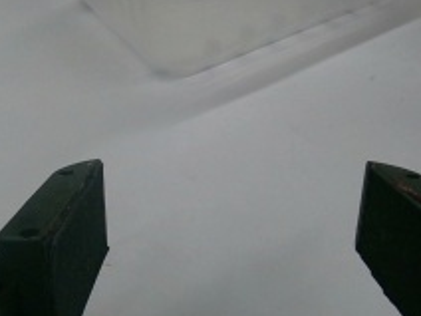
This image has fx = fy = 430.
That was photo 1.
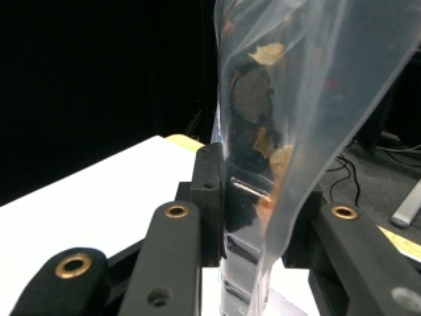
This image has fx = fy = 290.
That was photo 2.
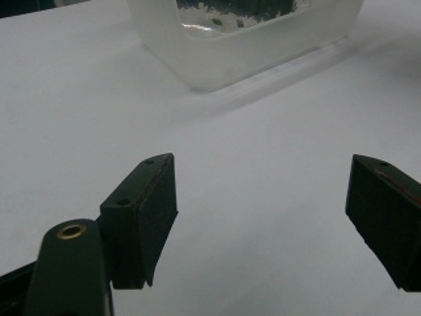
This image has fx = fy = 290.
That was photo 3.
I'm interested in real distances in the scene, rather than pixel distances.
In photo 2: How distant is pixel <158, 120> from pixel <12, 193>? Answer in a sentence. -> Measured point to point, pixel <12, 193> and pixel <158, 120> are 73.3 cm apart.
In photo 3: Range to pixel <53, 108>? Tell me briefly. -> Pixel <53, 108> has a depth from the camera of 23.7 cm.
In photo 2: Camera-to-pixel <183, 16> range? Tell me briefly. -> The photo places pixel <183, 16> at a depth of 138.6 cm.
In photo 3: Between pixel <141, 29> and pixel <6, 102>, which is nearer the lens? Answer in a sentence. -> Between pixel <6, 102> and pixel <141, 29>, the one more in the foreground is pixel <6, 102>.
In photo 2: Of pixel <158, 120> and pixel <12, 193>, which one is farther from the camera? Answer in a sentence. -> In terms of distance to the camera, between pixel <12, 193> and pixel <158, 120> the larger belongs to pixel <158, 120>.
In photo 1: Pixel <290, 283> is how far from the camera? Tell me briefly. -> Measured from the camera, pixel <290, 283> is 16.3 cm away.
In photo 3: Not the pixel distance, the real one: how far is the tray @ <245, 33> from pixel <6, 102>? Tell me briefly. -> Going straight from the tray @ <245, 33> to pixel <6, 102> covers 20.2 cm.
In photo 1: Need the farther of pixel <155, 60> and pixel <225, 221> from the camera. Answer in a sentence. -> Of pixel <155, 60> and pixel <225, 221>, the camera is farther from pixel <155, 60>.
